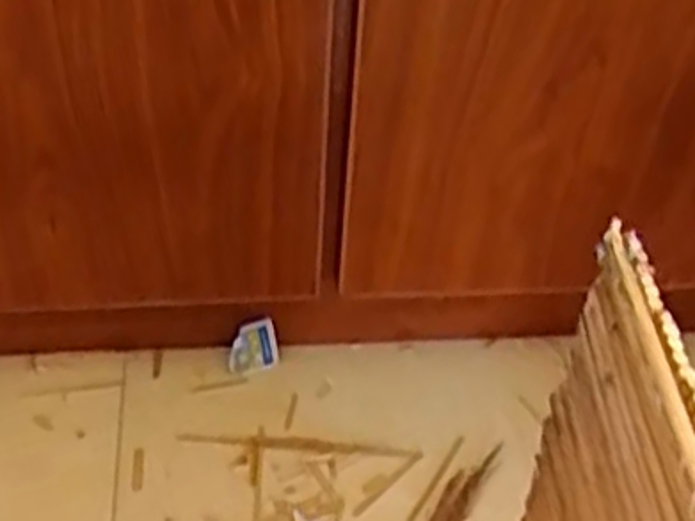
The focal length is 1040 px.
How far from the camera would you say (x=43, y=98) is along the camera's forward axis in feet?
2.591

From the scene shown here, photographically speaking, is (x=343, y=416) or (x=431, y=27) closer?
(x=431, y=27)

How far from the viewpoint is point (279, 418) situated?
35.98 inches

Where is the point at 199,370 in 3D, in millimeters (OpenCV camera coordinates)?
(-134, 100, 939)

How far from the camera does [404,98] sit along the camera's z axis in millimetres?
790

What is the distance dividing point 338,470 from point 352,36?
0.361 metres

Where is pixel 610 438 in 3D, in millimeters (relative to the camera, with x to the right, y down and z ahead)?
(82, 55, 328)

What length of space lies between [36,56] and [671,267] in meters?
0.574

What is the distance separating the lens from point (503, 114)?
2.620 feet

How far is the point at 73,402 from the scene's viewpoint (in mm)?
899

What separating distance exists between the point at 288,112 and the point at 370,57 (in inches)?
2.99

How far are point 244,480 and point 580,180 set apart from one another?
369mm

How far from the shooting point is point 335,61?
2.514 ft

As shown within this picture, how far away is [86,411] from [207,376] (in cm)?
11.3

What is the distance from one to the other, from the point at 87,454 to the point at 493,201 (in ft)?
1.310

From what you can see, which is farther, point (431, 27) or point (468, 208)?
point (468, 208)

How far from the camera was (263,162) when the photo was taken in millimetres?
826

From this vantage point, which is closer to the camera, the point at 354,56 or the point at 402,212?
the point at 354,56

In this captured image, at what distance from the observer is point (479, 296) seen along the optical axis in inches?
36.61

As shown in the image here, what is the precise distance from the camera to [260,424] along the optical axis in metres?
0.907

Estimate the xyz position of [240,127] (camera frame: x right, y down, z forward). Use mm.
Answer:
(-83, -104, 804)
